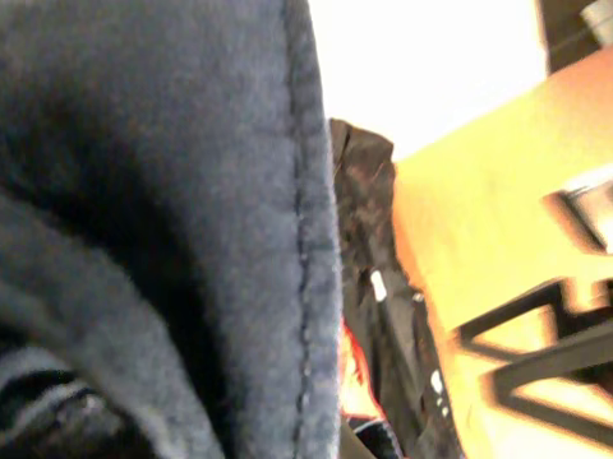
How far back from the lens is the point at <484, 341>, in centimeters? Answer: 28.2 centimeters
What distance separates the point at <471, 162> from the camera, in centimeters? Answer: 84.8 centimeters
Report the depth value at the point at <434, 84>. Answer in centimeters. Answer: 69.3 centimeters
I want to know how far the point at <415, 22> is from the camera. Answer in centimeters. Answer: 54.0 centimeters
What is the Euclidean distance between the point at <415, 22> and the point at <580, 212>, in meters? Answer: 0.402 meters
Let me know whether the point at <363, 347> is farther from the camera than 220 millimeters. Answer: Yep
